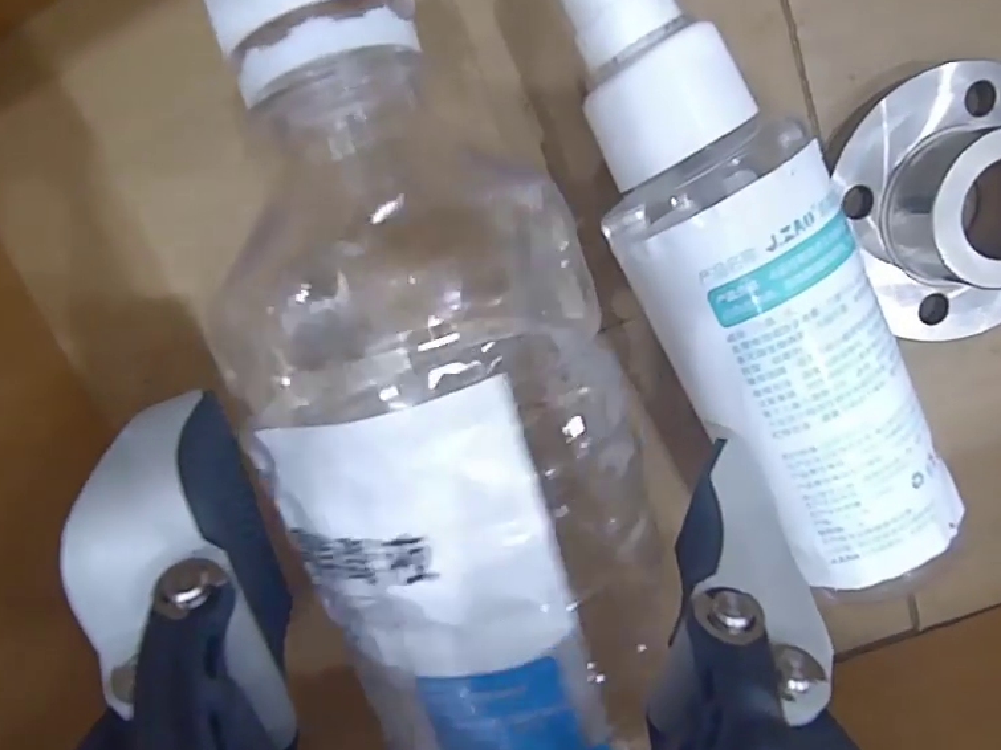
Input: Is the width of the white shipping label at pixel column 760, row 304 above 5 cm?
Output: No
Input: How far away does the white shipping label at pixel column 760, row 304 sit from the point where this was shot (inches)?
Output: About 4 in
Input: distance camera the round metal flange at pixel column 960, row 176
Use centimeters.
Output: About 12 cm
